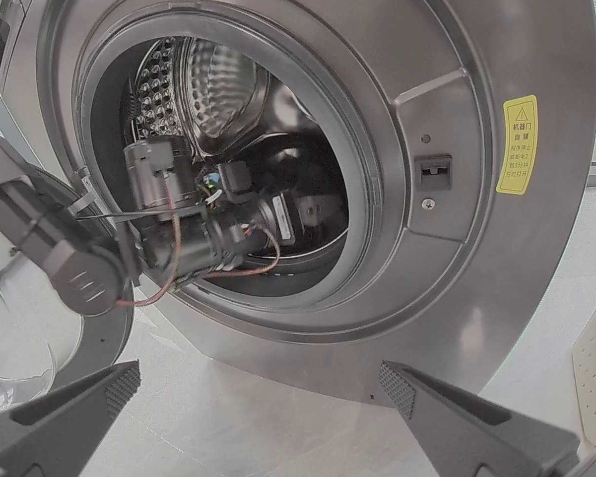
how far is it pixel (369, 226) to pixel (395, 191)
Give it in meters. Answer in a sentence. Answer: The straight-line distance between pixel (369, 226) and pixel (395, 191) is 0.03 m.
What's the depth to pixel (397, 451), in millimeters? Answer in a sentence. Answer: The distance between the lens and pixel (397, 451) is 343 mm.
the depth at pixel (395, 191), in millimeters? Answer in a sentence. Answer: From the lens, pixel (395, 191) is about 160 mm away.
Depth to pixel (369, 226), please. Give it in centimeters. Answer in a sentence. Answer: The z-distance from the camera to pixel (369, 226) is 18 cm.
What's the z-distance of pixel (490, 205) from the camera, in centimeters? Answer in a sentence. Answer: Pixel (490, 205) appears at a camera distance of 14 cm.
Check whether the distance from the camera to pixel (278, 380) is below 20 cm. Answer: no
